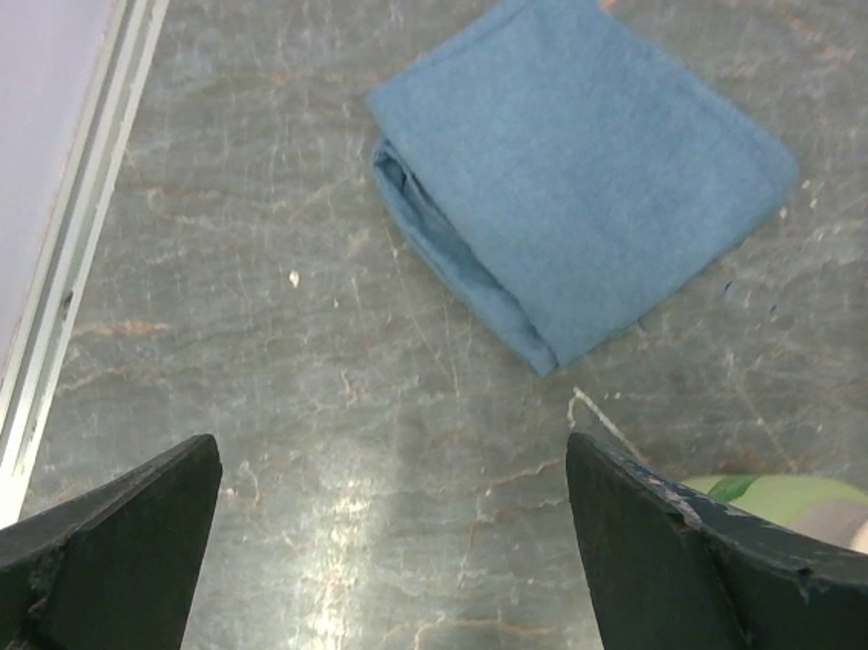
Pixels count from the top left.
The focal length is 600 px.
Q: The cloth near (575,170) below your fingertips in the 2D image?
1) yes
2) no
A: 2)
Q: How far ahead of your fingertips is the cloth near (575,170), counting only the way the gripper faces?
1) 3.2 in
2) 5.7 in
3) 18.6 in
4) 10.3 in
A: 4)
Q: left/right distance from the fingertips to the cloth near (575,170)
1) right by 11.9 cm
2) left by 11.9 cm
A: 1)
